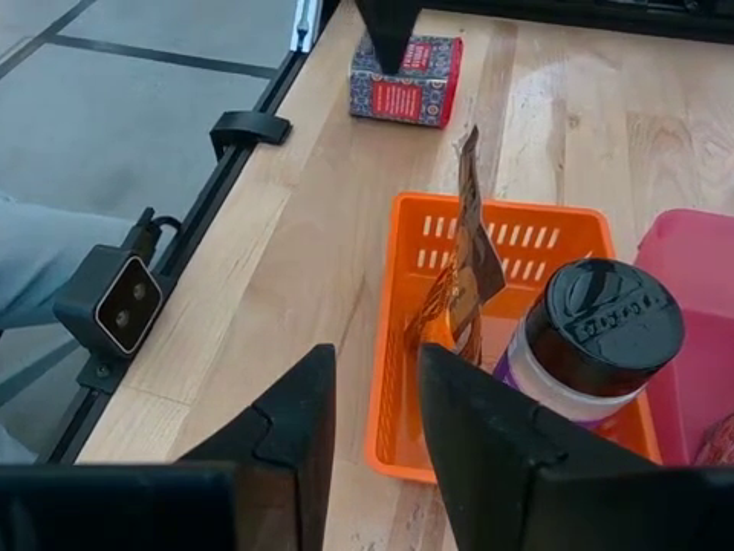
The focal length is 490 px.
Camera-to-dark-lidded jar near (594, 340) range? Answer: 15.0 centimetres
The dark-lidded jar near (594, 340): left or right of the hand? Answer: Right
